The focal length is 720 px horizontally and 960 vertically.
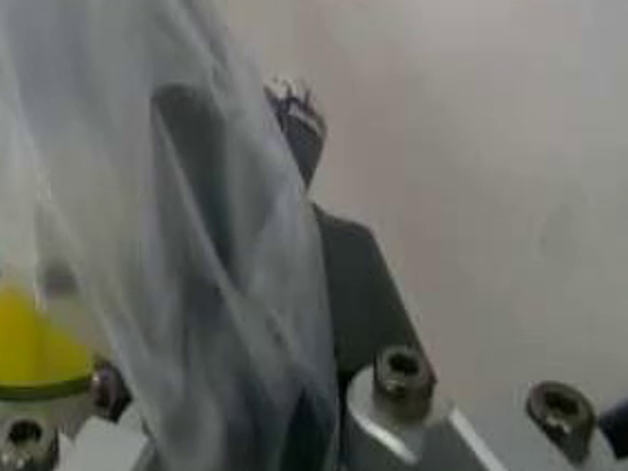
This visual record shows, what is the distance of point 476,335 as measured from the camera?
0.49 metres

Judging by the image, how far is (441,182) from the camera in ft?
1.54

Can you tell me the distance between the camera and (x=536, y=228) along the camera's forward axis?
1.605 feet

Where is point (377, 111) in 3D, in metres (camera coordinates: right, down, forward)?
(0.036, -0.056, 0.454)

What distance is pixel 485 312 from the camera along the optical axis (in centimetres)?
49.3

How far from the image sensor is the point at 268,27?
1.413 ft

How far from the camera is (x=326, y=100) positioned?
0.45m

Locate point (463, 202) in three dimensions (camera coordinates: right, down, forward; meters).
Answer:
(0.088, -0.016, 0.476)

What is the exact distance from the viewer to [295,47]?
1.432 feet

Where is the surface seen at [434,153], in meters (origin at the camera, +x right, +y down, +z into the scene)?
(0.070, -0.038, 0.467)

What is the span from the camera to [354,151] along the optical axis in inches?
17.95

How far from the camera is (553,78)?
18.61 inches
